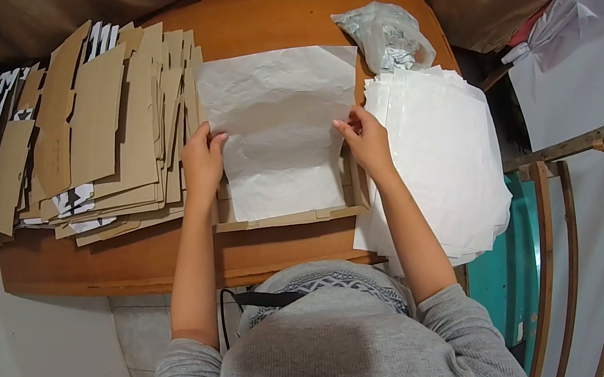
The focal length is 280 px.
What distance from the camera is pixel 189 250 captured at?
0.334m

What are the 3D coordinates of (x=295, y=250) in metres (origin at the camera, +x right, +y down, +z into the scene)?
(-0.014, 0.122, 0.532)

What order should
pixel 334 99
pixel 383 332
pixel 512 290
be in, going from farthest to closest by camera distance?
pixel 512 290
pixel 334 99
pixel 383 332

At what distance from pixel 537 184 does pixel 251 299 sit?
27.68 inches

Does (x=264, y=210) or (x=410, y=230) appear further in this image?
(x=264, y=210)

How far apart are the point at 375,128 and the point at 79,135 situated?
1.698 ft

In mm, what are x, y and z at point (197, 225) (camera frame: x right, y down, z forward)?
(-135, 46, 337)

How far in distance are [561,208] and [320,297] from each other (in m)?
0.773

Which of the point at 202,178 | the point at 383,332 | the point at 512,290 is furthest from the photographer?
the point at 512,290

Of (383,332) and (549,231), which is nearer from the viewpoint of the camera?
(383,332)

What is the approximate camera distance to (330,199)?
1.742ft

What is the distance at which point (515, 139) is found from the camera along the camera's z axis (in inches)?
51.60

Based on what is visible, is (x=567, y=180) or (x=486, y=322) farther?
(x=567, y=180)

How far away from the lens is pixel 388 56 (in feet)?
1.835

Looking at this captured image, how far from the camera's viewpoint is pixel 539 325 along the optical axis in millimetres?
449

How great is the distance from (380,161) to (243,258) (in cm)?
31.9

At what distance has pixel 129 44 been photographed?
1.506 feet

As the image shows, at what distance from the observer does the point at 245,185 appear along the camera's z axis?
517 millimetres

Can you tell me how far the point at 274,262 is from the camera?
529 mm

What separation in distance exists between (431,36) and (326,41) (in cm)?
28.2

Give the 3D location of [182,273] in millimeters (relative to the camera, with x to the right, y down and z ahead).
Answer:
(-163, 112, 335)

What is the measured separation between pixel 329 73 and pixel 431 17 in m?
0.549

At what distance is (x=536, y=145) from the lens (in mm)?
636
